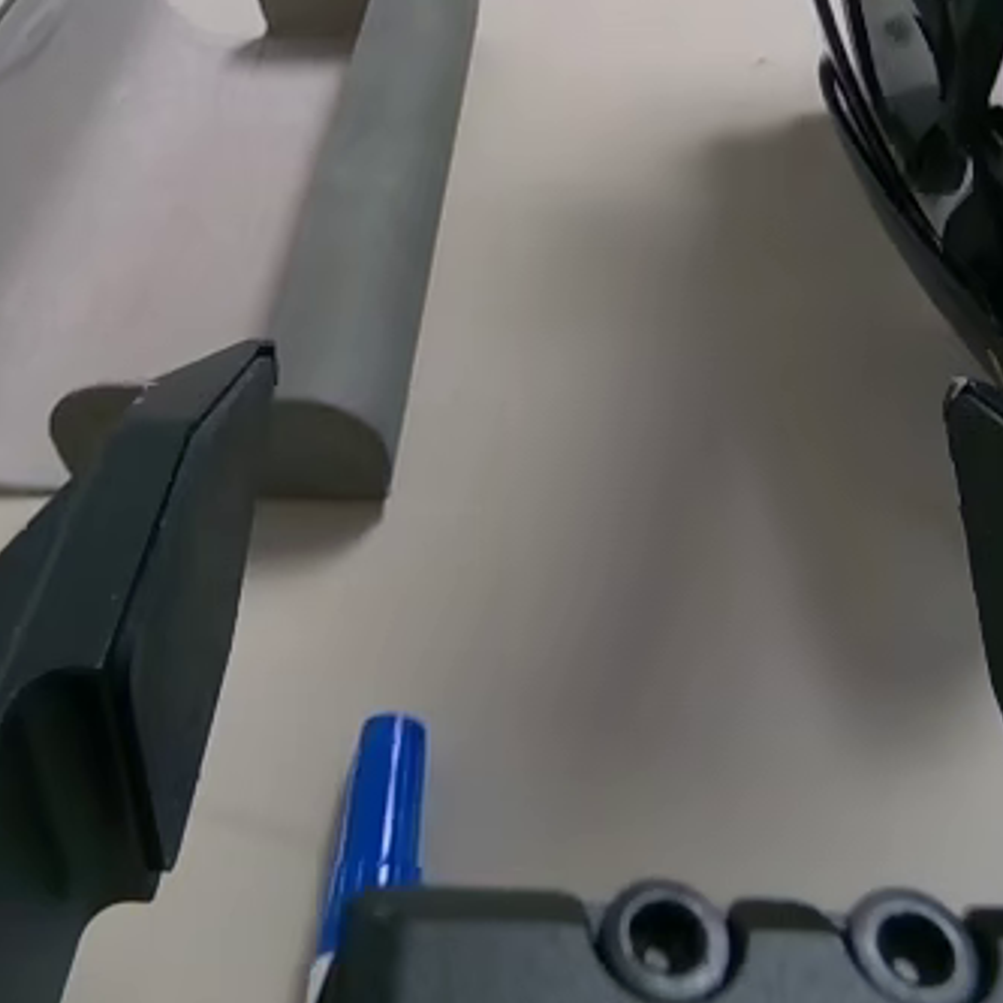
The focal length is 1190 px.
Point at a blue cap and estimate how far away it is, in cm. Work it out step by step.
Pixel: (378, 850)
Edge pixels: (341, 830), (421, 845)
Apparent span = √((421 − 341)² + (845 − 830)²) = 81 px
Physical span ≈ 1.1 cm
Distance from the camera = focal length × physical span / apparent span = 1190 × 1.1 / 81 = 16.2 cm
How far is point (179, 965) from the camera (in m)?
0.16
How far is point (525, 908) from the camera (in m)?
0.06
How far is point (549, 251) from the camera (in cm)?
25.5
